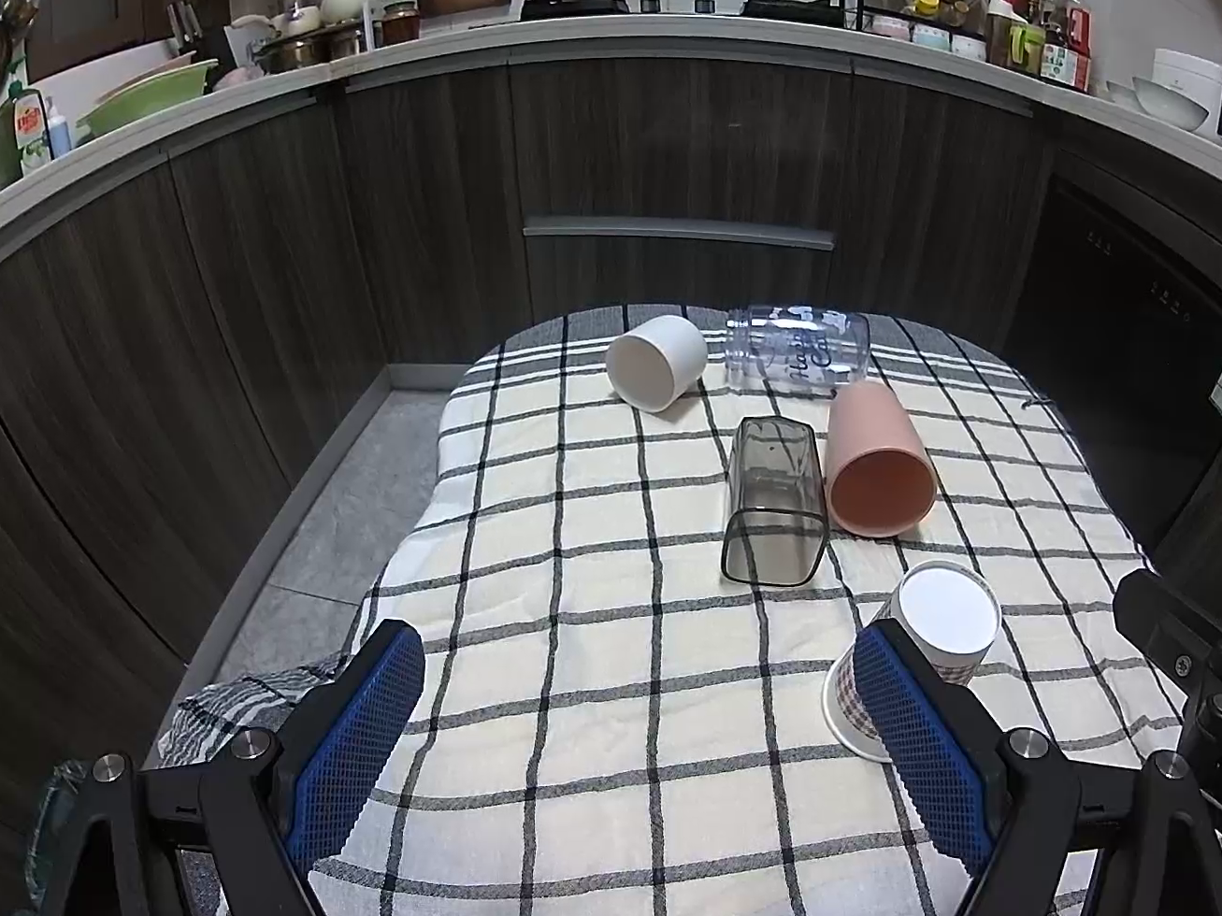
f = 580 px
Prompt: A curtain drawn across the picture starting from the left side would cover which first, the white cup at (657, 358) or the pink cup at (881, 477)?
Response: the white cup

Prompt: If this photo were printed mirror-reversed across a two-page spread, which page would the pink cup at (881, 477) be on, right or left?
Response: left

